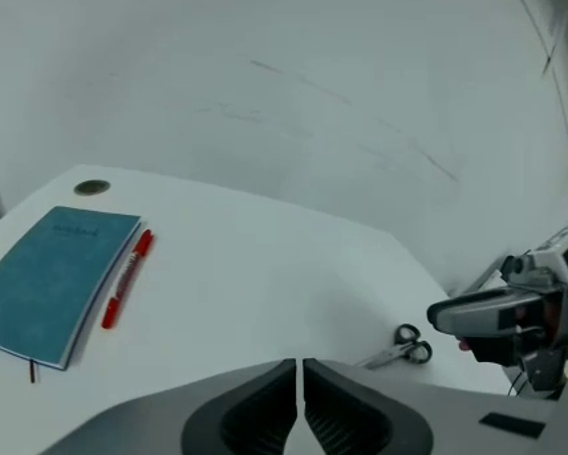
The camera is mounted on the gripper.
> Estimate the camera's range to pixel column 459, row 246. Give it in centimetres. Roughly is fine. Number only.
103
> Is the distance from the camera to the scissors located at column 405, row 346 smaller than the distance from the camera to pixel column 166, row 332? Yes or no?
No
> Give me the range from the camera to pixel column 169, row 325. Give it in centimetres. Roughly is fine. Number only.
15
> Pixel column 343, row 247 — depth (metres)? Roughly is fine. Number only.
0.40
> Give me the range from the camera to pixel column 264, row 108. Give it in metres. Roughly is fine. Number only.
0.56
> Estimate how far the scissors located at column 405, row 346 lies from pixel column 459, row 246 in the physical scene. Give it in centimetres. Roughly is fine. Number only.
128
